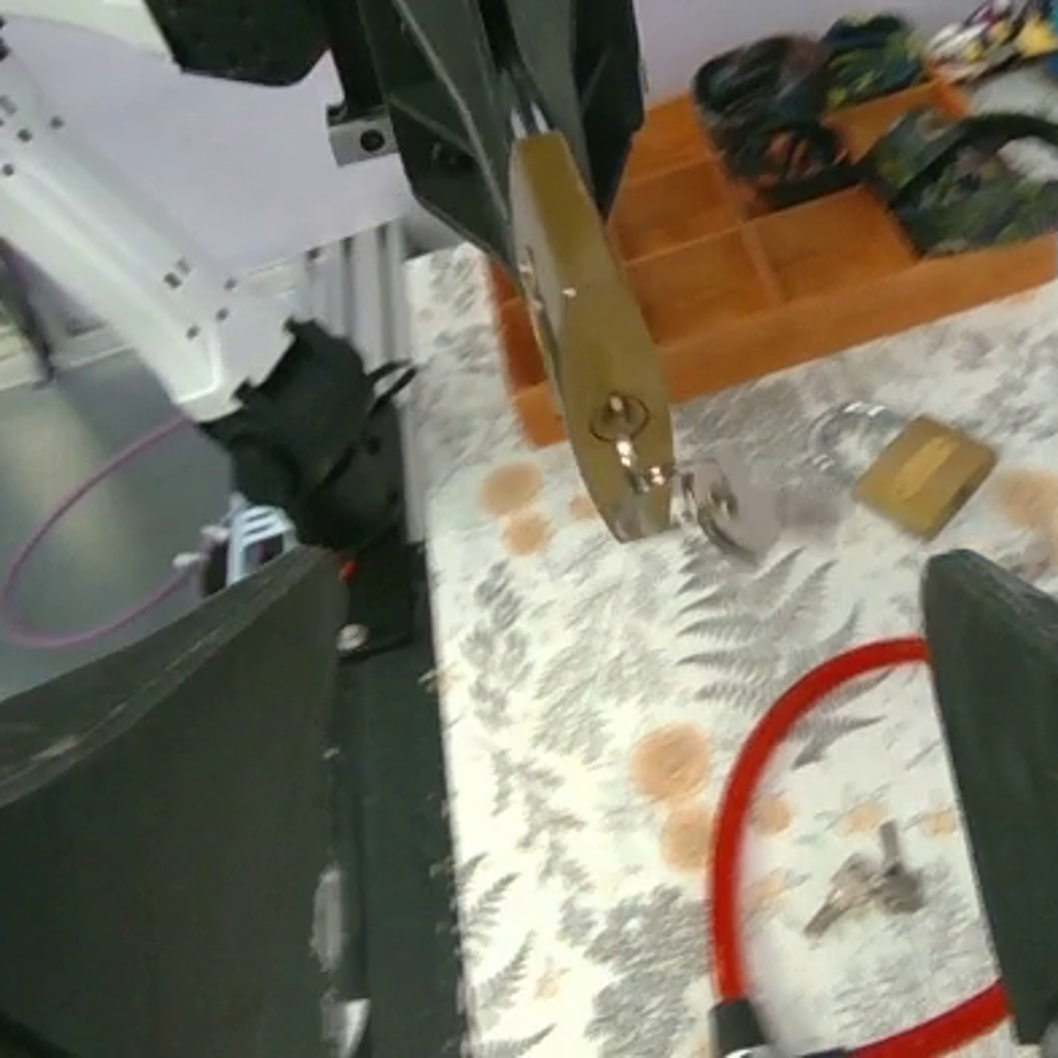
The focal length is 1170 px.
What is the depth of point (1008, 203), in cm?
67.2
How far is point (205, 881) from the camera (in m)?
0.10
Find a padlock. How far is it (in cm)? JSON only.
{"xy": [911, 464], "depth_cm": 64.1}
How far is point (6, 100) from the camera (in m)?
0.52
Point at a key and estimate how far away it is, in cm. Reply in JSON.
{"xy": [854, 881], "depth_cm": 51.7}
